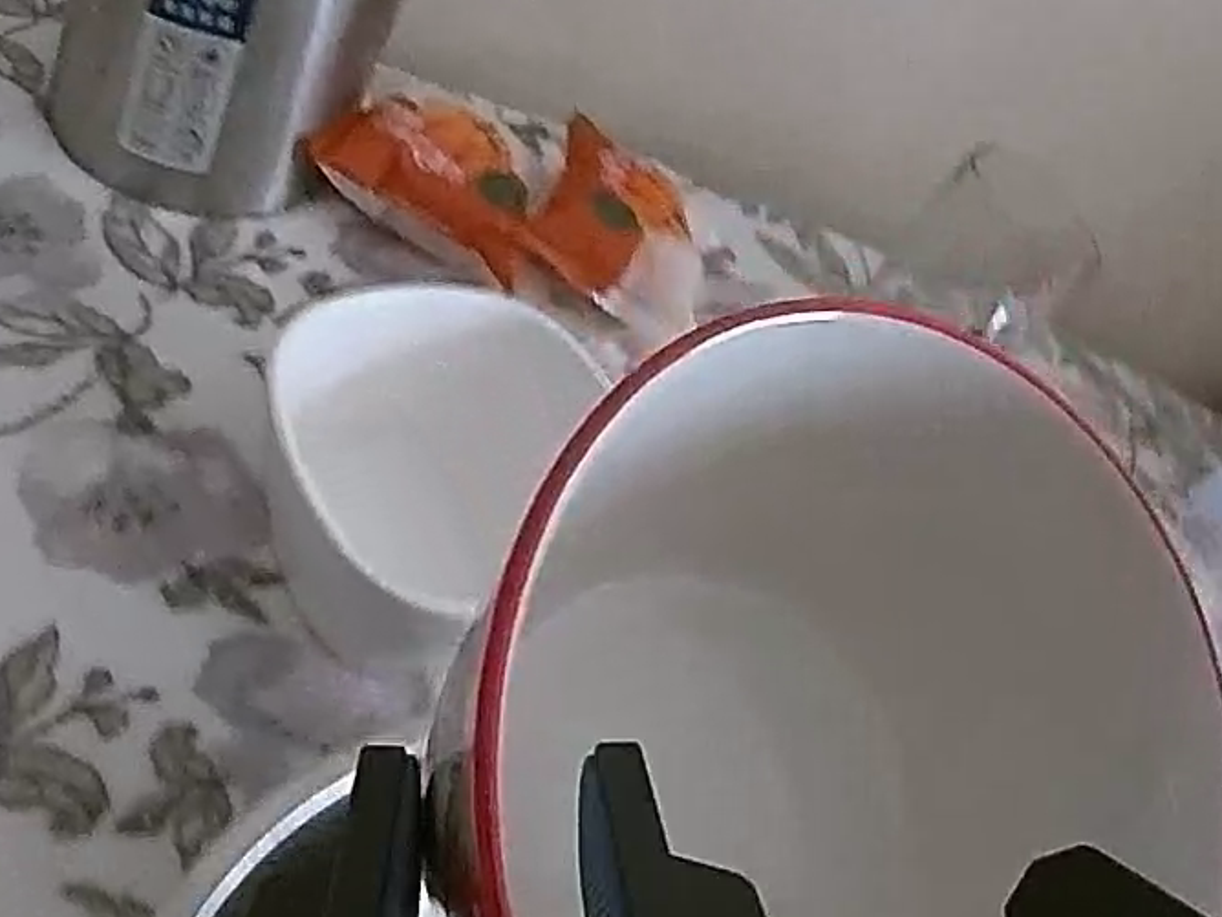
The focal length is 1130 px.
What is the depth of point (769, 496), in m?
0.148
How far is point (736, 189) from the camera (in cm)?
60.5
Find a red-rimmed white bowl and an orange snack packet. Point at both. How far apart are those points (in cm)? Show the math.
Red-rimmed white bowl: at (893, 632), depth ≈ 15.8 cm
Orange snack packet: at (436, 169), depth ≈ 41.8 cm
Gap in the image plane ≈ 16.4 cm
Depth gap = 41.8 − 15.8 = 26.0 cm
Distance = √(gap in the image plane² + depth gap²) = √(16.4² + 26.0²) = 30.7 cm
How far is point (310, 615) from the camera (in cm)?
31.9
